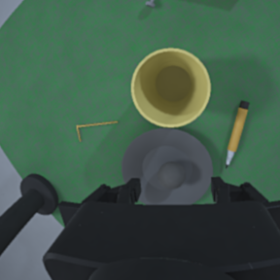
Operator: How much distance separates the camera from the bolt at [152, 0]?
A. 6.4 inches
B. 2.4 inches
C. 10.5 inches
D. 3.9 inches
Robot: C. 10.5 inches
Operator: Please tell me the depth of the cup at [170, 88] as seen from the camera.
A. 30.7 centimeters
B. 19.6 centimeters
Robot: A. 30.7 centimeters
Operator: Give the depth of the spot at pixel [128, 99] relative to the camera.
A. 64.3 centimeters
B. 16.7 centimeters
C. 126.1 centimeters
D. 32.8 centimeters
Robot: D. 32.8 centimeters
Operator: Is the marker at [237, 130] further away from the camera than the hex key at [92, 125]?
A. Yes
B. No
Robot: B. No
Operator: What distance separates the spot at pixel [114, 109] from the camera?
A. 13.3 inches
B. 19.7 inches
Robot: A. 13.3 inches
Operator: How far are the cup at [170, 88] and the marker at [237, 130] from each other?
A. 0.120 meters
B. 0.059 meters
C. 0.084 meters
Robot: A. 0.120 meters
